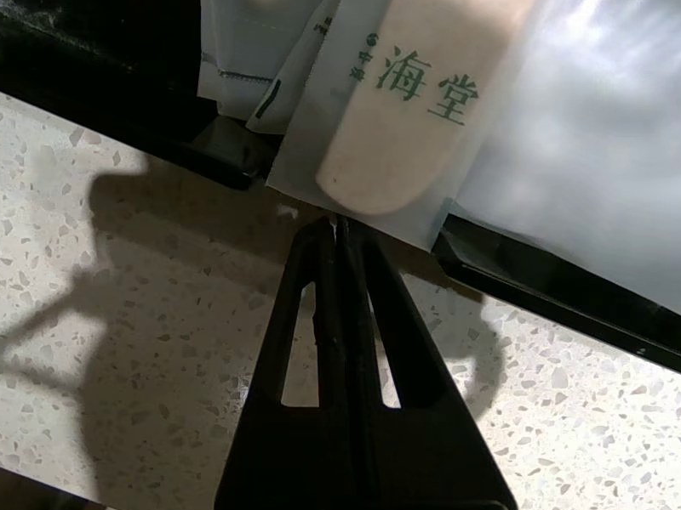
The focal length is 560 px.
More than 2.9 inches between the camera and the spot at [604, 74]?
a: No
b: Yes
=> b: Yes
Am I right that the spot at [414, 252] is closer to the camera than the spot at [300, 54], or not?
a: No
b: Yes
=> a: No
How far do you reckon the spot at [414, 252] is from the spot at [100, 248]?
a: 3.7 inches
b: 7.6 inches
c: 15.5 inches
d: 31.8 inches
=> a: 3.7 inches
